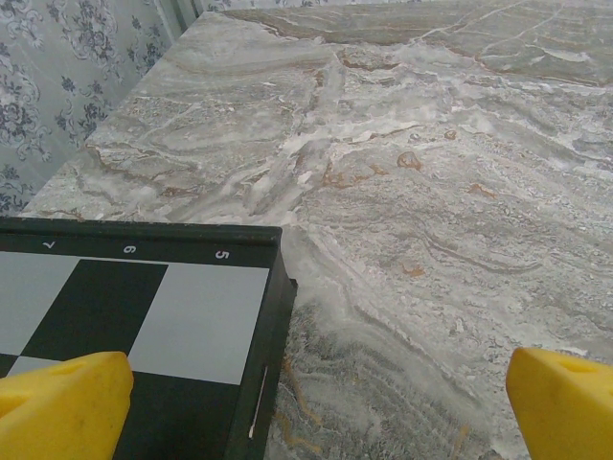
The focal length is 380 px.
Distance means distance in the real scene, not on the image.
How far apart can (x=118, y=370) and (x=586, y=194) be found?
214 millimetres

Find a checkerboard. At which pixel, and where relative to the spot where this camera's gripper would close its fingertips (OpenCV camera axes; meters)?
(144, 307), offset (-0.060, -0.008, 0.038)

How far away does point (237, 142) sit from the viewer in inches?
9.88

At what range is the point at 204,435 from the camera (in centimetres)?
10.3

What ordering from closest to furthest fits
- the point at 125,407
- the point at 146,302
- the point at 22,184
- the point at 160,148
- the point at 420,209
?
the point at 125,407 → the point at 146,302 → the point at 420,209 → the point at 160,148 → the point at 22,184

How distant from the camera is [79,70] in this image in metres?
0.33

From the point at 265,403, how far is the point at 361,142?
16.1 cm

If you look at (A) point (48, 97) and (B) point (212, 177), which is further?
(A) point (48, 97)

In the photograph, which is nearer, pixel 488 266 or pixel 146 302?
pixel 146 302

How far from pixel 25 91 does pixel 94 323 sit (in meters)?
0.25

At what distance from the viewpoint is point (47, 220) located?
6.36 inches

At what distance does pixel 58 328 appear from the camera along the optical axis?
0.13 metres

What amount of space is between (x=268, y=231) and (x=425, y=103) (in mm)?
165

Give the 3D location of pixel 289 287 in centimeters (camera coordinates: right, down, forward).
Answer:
(-0.9, 2.4, 16.0)

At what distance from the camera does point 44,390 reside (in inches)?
2.76

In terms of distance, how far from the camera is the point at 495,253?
0.17 metres

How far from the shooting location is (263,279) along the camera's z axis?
0.13m

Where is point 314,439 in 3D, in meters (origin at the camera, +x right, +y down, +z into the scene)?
(0.001, 0.075, 0.135)
